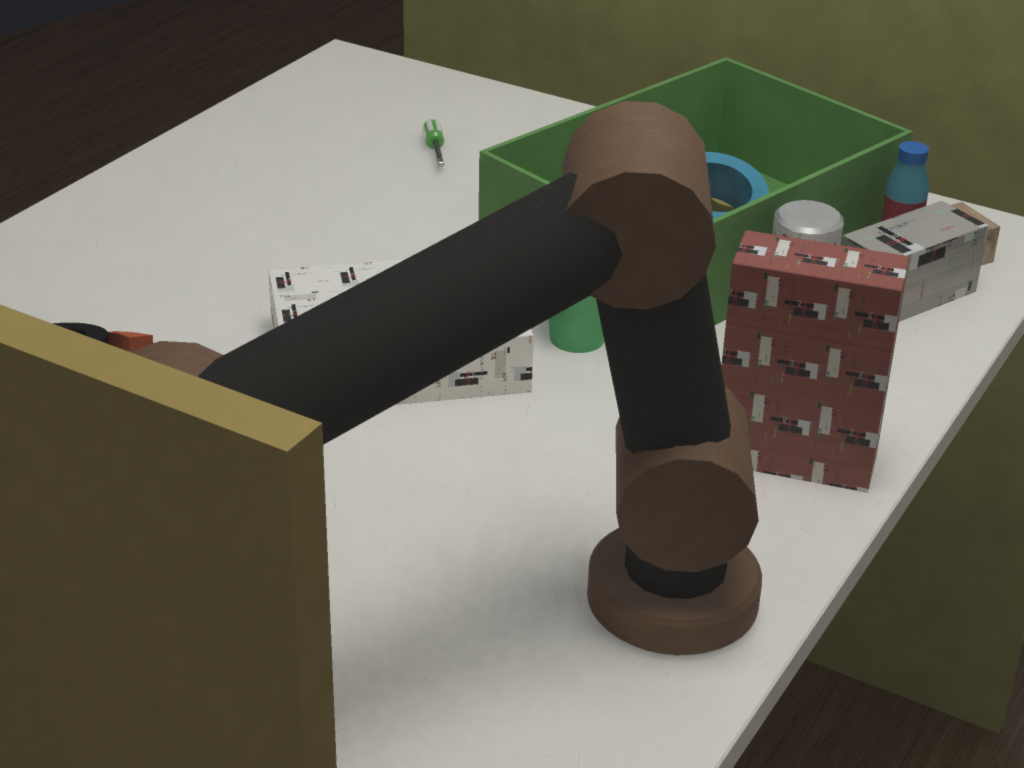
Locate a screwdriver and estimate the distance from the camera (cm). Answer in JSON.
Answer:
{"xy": [434, 138], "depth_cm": 206.3}

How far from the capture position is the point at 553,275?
1.146m

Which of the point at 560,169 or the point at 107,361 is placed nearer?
the point at 107,361

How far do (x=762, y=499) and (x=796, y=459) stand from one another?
0.048 meters

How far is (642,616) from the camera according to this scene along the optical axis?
4.368 feet

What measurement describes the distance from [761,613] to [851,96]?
1.007 meters

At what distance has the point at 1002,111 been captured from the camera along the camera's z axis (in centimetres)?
211.7

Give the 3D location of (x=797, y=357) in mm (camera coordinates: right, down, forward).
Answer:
(238, -22, 1475)

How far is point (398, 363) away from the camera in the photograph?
43.54 inches

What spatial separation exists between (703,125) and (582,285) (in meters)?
0.918

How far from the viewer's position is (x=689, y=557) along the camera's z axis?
130.3 centimetres

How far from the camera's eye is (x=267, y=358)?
1.083 metres

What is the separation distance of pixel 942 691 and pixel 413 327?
169.1cm

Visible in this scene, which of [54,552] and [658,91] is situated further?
[658,91]

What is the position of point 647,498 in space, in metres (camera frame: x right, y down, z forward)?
(0.098, 0.082, 1.276)

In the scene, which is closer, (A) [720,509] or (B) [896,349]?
(A) [720,509]

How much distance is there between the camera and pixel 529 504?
1.500 meters

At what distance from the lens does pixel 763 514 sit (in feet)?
4.909
